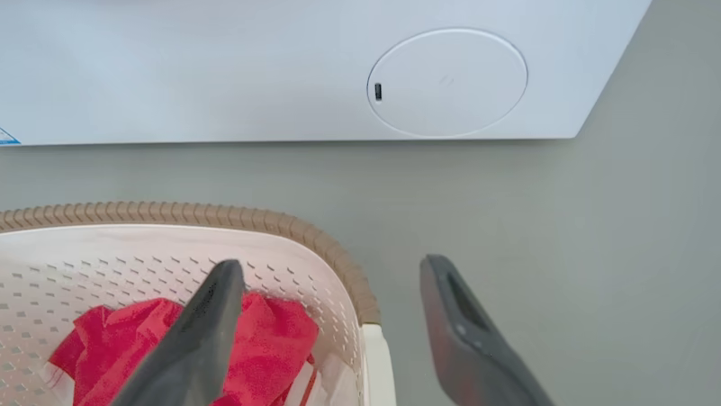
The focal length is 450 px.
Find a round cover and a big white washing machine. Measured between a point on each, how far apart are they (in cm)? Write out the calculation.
Round cover: pixel (445, 84), depth ≈ 27.9 cm
Big white washing machine: pixel (242, 34), depth ≈ 25.8 cm
Gap in the image plane ≈ 12.6 cm
Depth gap = 27.9 − 25.8 = 2.1 cm
Straight-line distance = √(gap in the image plane² + depth gap²) = √(12.6² + 2.1²) = 12.8 cm
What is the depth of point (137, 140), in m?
0.40
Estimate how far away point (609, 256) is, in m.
0.32
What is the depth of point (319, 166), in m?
0.39
